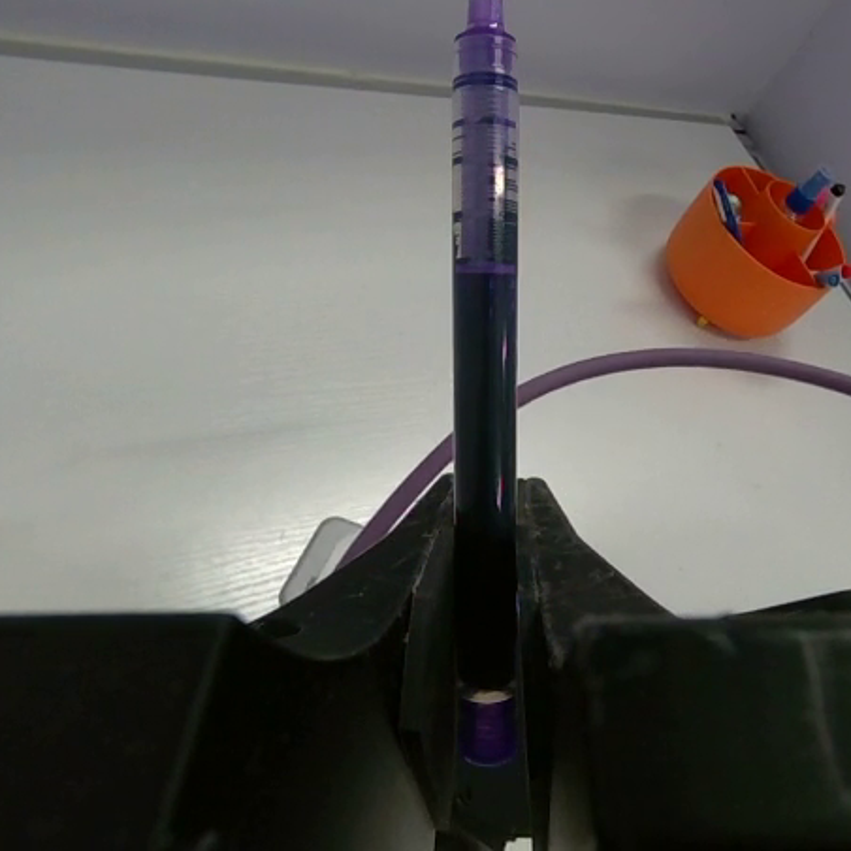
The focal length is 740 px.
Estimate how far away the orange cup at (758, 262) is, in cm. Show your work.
True size ≈ 13.7 cm
Endpoints: (695, 199), (806, 310)
Size in the image = sqrt((806 - 695)^2 + (310 - 199)^2) = 157 px
Distance = focal length * true size / size in the image = 740 * 13.7 / 157 = 64.6 cm
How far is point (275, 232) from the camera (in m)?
0.539
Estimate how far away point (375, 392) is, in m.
0.501
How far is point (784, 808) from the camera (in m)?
0.029
